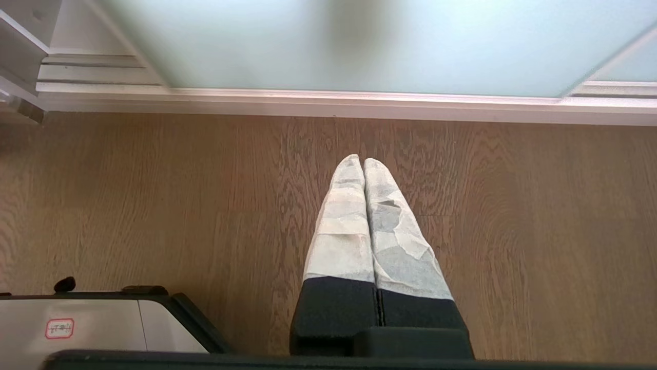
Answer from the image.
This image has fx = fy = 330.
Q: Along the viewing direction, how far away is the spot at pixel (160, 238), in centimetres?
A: 70.8
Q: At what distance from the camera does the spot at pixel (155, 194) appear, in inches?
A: 28.8
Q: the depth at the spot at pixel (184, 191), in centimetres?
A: 73.5
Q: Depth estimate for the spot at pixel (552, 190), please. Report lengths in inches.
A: 29.6
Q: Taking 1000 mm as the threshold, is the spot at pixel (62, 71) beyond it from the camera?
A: Nope.
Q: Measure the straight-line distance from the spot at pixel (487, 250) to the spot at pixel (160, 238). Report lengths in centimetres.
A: 71.0
